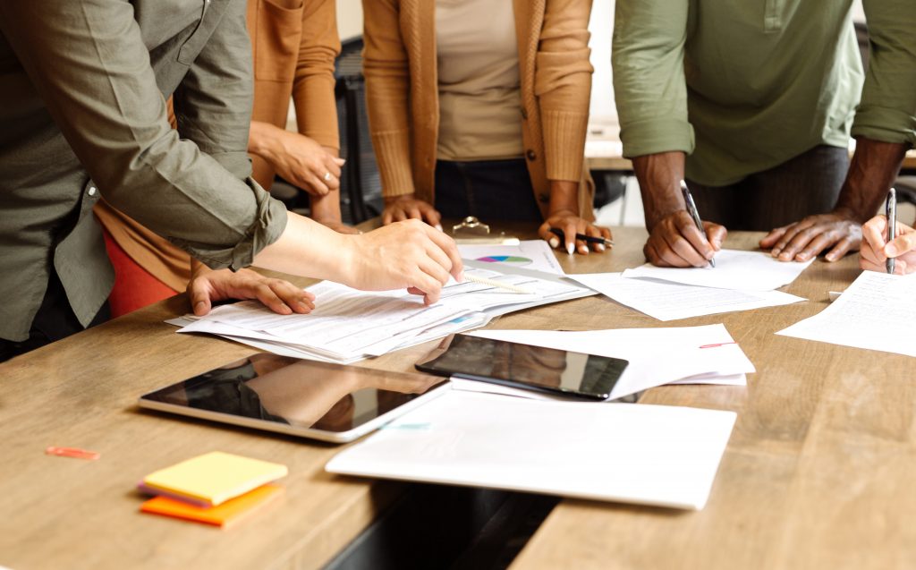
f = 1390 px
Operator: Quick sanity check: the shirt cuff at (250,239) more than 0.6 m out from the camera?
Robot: Yep.
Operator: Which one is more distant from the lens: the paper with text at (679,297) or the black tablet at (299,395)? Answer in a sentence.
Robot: Of the paper with text at (679,297) and the black tablet at (299,395), the more remote from the camera is the paper with text.
